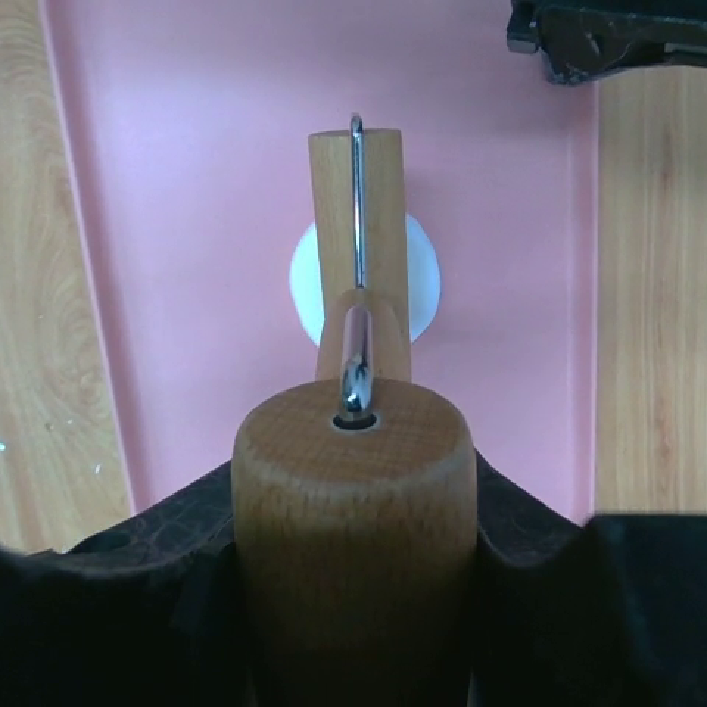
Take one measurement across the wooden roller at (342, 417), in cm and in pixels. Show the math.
True size ~ 3.2 cm
Edges: (246, 417), (463, 417)
Size in the image = 463 - 246 = 217 px
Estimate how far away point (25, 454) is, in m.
0.278
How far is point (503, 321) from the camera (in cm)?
30.2
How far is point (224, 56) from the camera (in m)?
0.255
